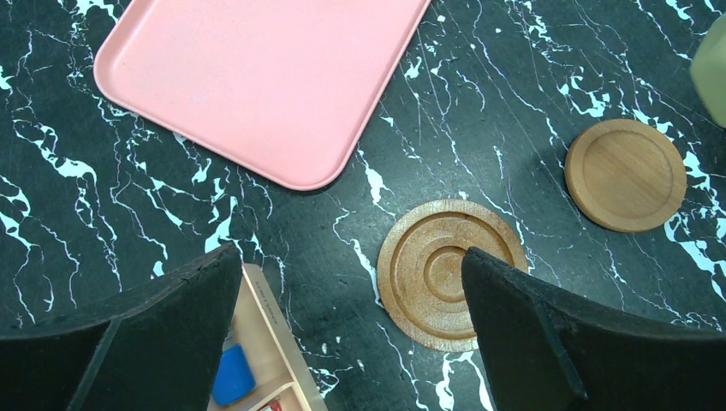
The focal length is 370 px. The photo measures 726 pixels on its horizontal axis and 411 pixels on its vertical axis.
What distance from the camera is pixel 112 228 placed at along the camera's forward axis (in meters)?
0.283

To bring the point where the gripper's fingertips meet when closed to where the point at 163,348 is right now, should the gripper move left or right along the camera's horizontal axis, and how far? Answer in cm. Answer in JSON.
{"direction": "left", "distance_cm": 4.4}

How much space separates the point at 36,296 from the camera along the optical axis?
274mm

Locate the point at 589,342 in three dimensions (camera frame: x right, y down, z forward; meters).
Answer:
(0.044, 0.025, 0.069)

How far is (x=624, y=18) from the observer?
0.310m

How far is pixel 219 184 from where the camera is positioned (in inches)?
11.34

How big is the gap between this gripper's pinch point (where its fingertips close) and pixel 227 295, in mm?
49

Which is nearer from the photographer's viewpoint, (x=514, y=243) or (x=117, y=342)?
(x=117, y=342)

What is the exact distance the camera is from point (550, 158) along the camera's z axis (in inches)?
11.41

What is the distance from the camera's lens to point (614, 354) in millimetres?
63

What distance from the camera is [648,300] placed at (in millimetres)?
271

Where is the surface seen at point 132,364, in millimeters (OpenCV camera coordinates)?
(-47, 32, 76)

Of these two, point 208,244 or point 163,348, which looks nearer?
point 163,348

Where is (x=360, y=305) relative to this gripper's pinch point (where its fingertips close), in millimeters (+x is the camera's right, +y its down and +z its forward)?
(5, 53, 123)

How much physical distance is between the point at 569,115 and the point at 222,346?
302mm

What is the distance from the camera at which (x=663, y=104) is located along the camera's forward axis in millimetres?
297

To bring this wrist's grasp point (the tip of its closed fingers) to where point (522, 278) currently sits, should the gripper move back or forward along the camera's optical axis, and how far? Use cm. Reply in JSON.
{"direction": "back", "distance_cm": 4.3}

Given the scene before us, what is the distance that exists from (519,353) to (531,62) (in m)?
0.280

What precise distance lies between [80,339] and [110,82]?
0.307m

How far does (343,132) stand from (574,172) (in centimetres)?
18.0

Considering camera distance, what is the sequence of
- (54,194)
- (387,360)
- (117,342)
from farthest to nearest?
(54,194), (387,360), (117,342)

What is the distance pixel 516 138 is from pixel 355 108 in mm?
130

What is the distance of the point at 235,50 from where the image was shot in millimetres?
304

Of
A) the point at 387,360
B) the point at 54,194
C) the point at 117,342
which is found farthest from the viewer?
the point at 54,194

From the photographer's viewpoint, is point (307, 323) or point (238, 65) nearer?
point (307, 323)

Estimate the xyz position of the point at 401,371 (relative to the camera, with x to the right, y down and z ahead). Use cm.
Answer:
(3.2, 11.6, 26.4)

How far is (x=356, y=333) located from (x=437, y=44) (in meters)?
0.240
